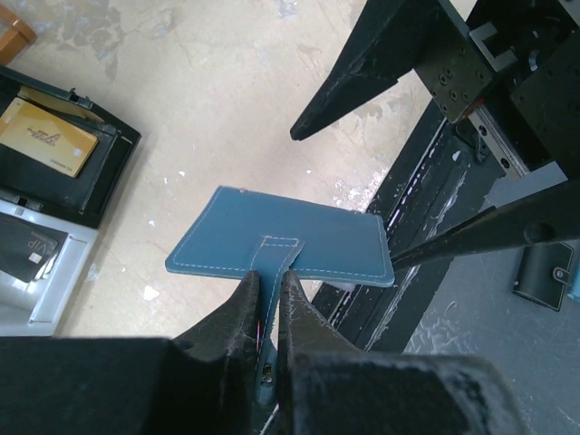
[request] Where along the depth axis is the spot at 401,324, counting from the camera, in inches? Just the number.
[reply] 19.2
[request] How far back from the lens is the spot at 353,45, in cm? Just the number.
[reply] 15.3
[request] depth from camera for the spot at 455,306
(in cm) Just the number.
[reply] 51.1
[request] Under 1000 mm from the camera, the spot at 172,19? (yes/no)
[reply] Yes.
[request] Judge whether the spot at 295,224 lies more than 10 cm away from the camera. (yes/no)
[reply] Yes.
